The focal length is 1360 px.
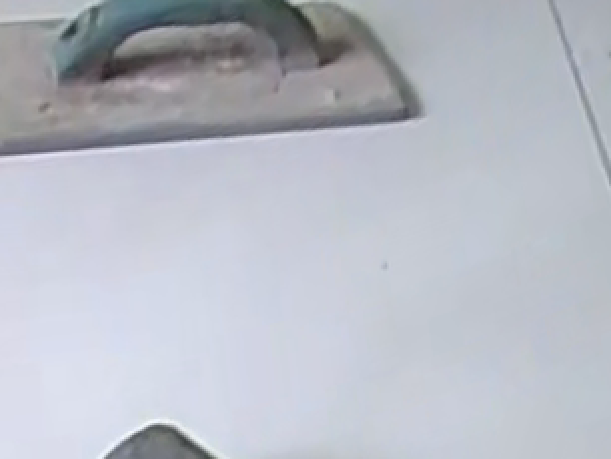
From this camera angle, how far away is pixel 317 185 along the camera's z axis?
2.709 ft

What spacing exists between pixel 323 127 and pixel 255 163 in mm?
66

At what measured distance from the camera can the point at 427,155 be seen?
88.0 centimetres

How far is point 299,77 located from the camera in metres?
0.90

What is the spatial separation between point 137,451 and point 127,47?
349mm

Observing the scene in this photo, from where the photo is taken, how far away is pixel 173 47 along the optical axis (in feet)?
2.88

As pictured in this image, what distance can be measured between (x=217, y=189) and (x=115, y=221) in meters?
0.07

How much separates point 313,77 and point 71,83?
0.16 metres

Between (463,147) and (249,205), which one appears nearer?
(249,205)

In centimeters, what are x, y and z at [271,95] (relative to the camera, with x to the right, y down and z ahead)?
(-2.2, -8.6, 88.7)

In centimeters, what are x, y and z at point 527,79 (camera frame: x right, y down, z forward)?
(14.9, -10.1, 95.5)

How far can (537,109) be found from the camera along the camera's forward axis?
92.9cm

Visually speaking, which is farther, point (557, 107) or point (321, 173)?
point (557, 107)

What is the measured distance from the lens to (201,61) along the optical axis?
0.89m

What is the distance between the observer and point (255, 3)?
897 mm

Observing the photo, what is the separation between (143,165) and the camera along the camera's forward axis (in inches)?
32.99

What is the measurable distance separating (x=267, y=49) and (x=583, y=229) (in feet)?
0.77

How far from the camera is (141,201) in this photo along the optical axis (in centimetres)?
80.5

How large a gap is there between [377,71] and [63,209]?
26.4 centimetres

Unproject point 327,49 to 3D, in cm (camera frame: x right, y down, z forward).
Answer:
(1.4, -12.2, 93.9)

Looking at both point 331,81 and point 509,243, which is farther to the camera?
point 331,81
